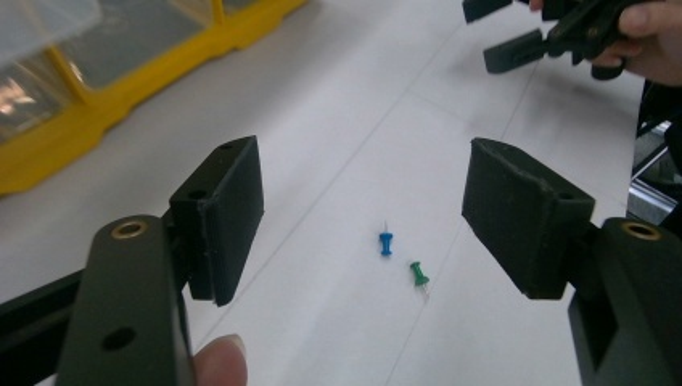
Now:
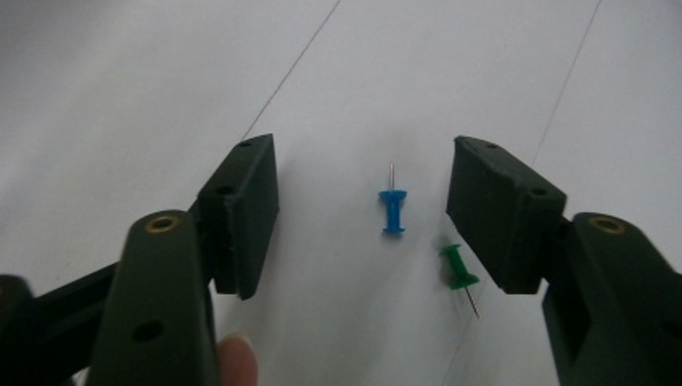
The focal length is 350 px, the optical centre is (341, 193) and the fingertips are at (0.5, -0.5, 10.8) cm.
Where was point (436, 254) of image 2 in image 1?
[408, 268]
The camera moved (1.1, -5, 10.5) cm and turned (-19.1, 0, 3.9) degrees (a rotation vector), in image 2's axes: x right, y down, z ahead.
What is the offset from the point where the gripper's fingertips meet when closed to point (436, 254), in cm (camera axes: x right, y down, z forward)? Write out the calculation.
Same point in image 1: (408, 268)
Lens distortion: small
Without the rotation = (408, 268) rotated by (19.1, 0, -3.9) degrees = (408, 145)
Shift in y = 145 − 254 = -109 px
Pixels from centre = 145 − 193 = -48 px
Depth = (focal length × move down − pixels from centre × move ahead) ÷ shift = (350 × (-5) − (-48) × 10.5) ÷ (-109) = (-1750 − (-504)) ÷ (-109) = -1246 ÷ (-109) = 11.4 cm
Right of the camera = (x − centre x) × depth ÷ focal length = (436 − 341) × 11.4 ÷ 350 = 3.1 cm
Down from the camera = (y − centre y) × depth ÷ focal length = (254 − 193) × 11.4 ÷ 350 = 2.0 cm
From the fingertips = (right, down, depth) − fingertips = (3.1, 2.0, 11.4) − (0.5, -0.5, 10.8) = (2.6, 2.5, 0.6) cm
If I closed now, would that point be between the fingertips? no
